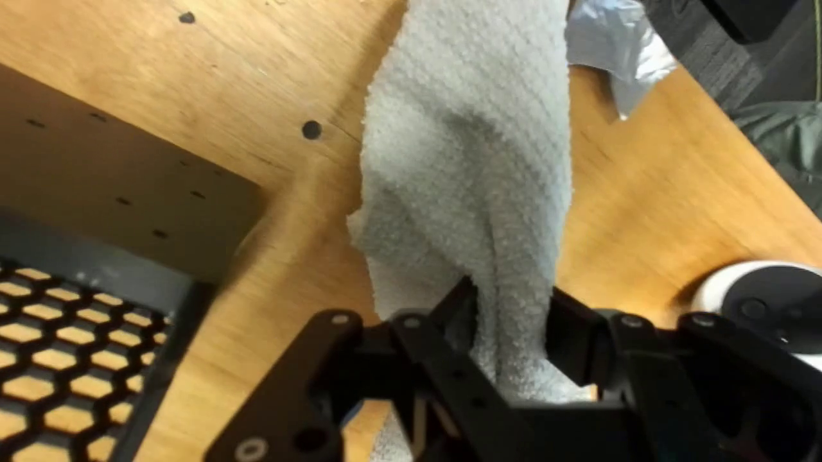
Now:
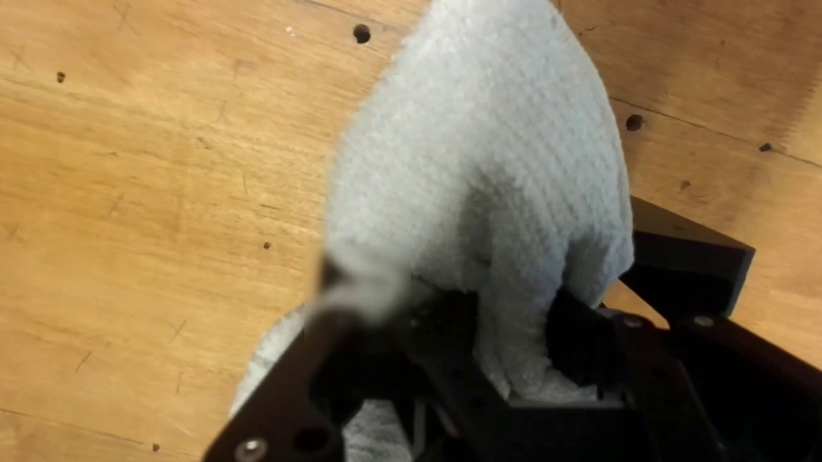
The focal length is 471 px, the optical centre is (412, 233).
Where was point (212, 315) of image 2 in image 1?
out of view
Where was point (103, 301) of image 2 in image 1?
out of view
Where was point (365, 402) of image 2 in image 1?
on the gripper
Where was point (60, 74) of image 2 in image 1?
out of view
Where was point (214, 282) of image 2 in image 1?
out of view
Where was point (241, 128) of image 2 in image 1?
out of view
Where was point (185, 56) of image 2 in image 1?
out of view
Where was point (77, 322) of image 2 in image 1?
out of view
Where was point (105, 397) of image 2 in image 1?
out of view
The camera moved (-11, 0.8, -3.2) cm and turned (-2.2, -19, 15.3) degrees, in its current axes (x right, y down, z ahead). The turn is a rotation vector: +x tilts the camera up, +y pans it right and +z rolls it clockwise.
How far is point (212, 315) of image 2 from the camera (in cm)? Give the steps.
Match in image 1: out of view, so can't triangulate
Estimated depth ≈ 30.0 cm
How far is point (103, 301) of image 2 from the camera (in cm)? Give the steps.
Match in image 1: out of view, so can't triangulate
Estimated depth ≈ 29.8 cm
